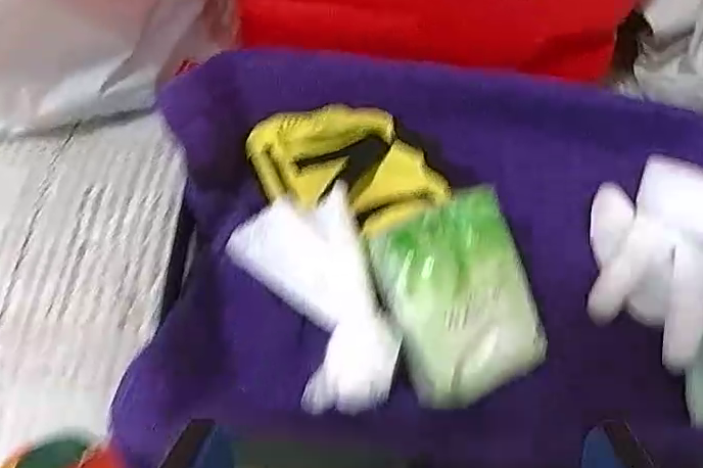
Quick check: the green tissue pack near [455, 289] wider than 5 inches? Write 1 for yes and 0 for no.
0

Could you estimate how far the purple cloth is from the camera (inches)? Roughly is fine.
10 inches

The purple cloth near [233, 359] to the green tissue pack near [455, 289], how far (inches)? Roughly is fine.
4 inches

